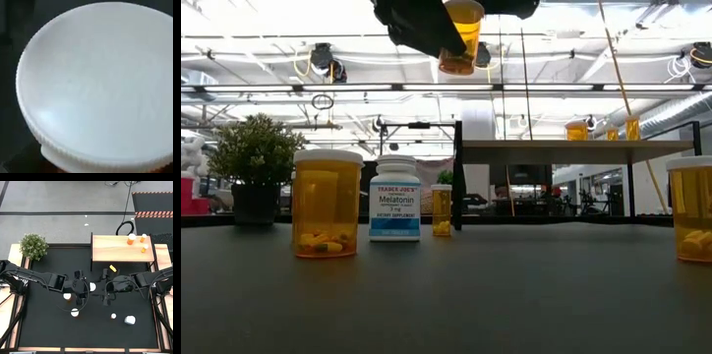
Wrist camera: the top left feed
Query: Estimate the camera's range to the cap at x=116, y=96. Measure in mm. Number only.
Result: 61
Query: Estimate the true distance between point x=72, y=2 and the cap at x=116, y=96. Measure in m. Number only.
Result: 0.374
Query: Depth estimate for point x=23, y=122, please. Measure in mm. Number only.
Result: 339
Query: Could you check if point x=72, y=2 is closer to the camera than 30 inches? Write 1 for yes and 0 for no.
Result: 1
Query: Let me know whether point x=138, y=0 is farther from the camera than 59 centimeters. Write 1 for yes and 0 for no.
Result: 0
